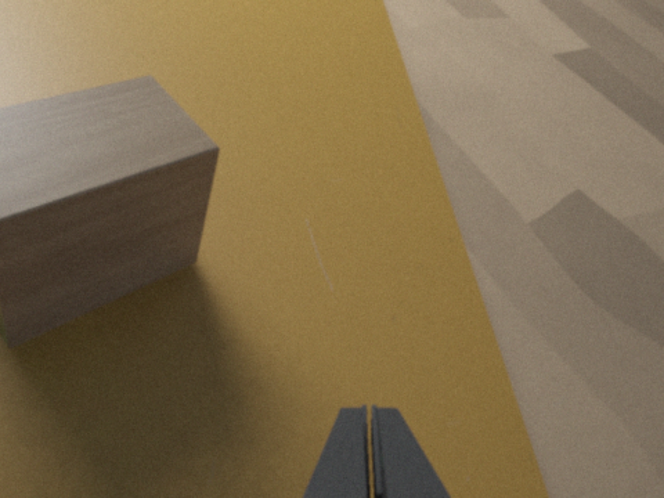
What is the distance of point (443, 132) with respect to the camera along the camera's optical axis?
0.999 ft

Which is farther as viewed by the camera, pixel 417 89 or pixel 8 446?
pixel 417 89

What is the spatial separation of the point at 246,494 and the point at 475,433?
7.8 centimetres

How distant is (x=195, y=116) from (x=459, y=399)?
0.157 meters

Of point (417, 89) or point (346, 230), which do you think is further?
point (417, 89)

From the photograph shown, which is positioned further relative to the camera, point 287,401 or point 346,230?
point 346,230

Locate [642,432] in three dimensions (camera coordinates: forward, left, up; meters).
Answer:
(0.217, -0.115, -0.068)

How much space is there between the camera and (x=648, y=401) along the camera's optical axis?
0.745 ft

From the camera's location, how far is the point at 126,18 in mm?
282

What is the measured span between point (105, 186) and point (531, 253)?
0.188m

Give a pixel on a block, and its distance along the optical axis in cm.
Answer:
(69, 199), 14.0 cm

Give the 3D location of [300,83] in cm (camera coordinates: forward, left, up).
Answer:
(29.1, 1.5, 8.2)

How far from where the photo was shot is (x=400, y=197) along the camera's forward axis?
259mm

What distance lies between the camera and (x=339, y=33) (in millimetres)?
334

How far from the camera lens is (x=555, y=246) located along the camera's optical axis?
0.271 meters

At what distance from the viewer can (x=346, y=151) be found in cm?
26.8

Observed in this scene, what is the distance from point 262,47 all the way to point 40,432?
21.4cm

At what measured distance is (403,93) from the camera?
314mm
